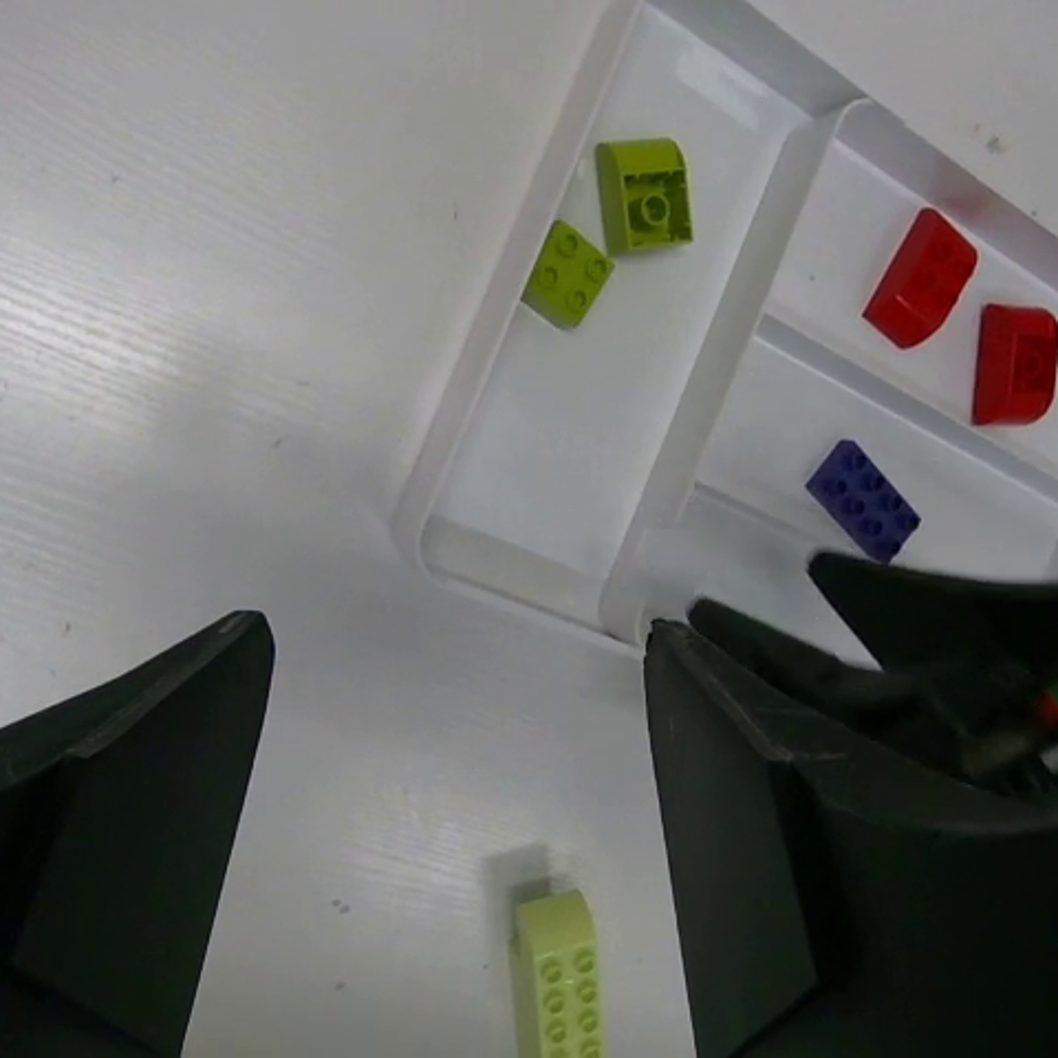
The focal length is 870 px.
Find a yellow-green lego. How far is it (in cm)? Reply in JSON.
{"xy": [554, 946], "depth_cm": 38.7}
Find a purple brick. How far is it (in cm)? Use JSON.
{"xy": [847, 483], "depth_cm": 42.4}
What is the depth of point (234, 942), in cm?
38.0
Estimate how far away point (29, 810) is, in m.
0.073
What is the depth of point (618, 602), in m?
0.409
